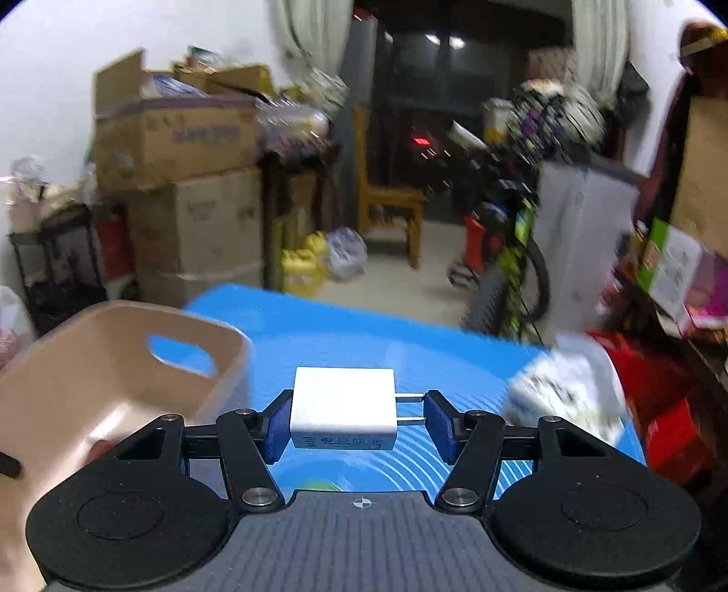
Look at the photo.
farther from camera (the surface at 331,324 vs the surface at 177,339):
the surface at 331,324
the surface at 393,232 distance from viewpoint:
258.9 cm
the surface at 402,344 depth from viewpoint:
46.6 cm
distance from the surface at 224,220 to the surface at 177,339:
77.6 cm
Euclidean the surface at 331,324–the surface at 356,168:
181.2 cm
